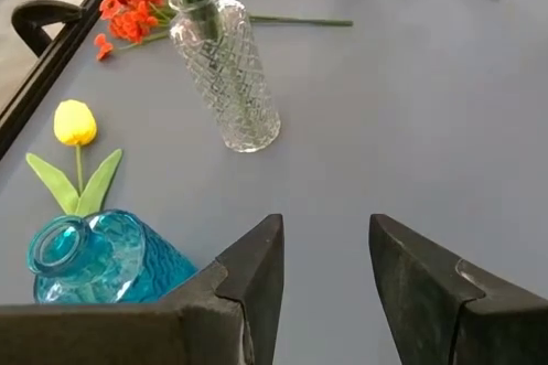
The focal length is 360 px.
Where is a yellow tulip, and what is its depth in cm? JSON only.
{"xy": [75, 122], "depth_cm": 33.9}
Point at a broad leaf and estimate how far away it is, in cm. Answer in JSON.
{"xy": [51, 175], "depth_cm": 31.9}
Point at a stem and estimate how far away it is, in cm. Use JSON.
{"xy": [77, 151], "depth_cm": 34.1}
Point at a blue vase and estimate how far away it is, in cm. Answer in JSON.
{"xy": [103, 260], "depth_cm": 17.5}
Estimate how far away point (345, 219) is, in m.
0.26
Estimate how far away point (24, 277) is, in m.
0.28
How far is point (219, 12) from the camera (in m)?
0.22
